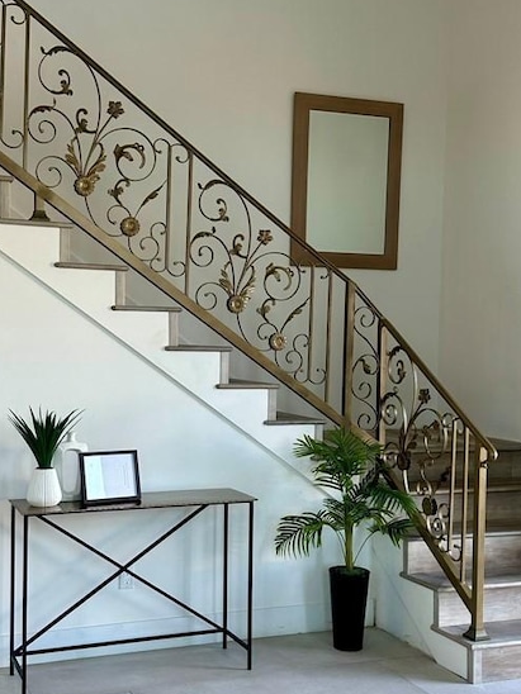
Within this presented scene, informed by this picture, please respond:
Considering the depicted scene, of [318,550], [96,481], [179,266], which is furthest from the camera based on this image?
[179,266]

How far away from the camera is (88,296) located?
446 cm

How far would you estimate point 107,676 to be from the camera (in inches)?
168

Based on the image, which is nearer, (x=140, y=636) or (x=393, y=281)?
(x=140, y=636)

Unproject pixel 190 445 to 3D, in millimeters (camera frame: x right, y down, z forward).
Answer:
(-355, 499, 4743)

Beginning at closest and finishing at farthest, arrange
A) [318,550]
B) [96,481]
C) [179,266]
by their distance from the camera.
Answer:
[96,481] → [318,550] → [179,266]

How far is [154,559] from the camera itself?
184 inches

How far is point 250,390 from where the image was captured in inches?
189

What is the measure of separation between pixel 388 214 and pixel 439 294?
70 cm

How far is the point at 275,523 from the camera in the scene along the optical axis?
16.1 feet

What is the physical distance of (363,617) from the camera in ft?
15.3

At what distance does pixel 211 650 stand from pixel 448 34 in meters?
4.57

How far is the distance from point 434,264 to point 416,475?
1.97m

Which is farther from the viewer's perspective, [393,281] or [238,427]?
[393,281]

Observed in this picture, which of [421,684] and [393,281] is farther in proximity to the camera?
[393,281]

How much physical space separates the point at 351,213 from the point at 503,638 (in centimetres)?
313

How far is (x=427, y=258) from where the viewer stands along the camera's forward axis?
6748mm

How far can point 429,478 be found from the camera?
213 inches

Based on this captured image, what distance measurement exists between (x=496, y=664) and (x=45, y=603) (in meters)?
2.13

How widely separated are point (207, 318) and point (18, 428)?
42.6 inches

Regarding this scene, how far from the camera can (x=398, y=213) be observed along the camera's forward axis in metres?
6.63

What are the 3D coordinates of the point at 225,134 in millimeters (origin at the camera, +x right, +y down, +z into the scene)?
(-232, -1382, 6116)

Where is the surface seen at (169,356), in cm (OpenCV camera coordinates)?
(-45, 5, 463)
